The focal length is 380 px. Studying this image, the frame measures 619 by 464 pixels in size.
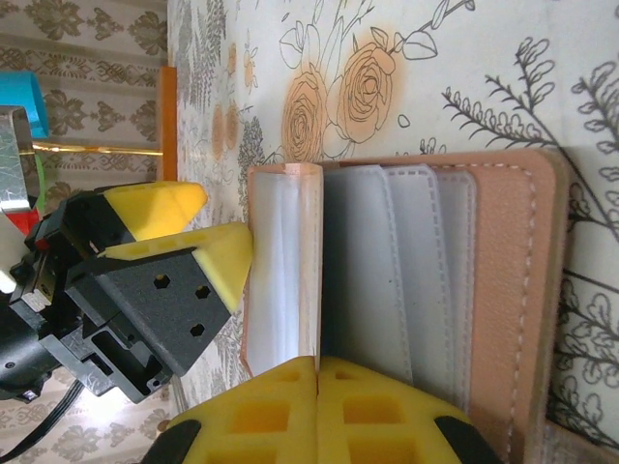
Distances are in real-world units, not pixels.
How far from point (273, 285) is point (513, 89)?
11.4 centimetres

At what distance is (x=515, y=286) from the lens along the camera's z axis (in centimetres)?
6.1

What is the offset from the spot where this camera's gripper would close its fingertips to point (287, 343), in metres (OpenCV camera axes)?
(-0.010, 0.006, 0.049)

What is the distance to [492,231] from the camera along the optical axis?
6.4 centimetres

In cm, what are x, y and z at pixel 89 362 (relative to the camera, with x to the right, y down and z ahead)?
(-9.8, 5.7, 16.4)

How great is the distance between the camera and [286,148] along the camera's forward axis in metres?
0.153

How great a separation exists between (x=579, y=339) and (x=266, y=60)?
0.531ft

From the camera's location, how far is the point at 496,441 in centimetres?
6.5

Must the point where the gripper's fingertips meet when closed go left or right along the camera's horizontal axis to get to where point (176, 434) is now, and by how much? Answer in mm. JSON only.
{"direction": "left", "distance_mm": 23}

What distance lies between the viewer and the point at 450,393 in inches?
2.91

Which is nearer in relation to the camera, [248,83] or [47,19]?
[248,83]

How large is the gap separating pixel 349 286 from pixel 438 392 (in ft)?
0.120

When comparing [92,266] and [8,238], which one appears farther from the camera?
[8,238]

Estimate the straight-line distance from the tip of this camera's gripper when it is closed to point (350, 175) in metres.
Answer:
0.053

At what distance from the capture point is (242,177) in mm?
215

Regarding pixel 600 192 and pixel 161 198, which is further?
pixel 161 198

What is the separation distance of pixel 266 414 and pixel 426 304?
39 mm

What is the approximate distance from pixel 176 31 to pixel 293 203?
0.436m

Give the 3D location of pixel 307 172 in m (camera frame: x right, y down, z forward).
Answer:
(-0.002, -0.019, 0.119)

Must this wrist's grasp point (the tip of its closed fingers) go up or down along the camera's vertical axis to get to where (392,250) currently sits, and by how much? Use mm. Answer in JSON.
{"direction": "up", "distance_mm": 31}

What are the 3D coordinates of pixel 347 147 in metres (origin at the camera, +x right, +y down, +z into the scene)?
(0.010, -0.025, 0.111)

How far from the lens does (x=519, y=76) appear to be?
62mm

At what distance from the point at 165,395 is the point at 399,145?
0.778 m

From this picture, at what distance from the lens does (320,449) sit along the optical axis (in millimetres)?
56

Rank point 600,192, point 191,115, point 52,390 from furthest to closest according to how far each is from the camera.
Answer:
point 52,390
point 191,115
point 600,192

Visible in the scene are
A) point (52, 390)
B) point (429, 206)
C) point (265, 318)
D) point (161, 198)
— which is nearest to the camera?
point (429, 206)

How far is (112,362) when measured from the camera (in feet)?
0.498
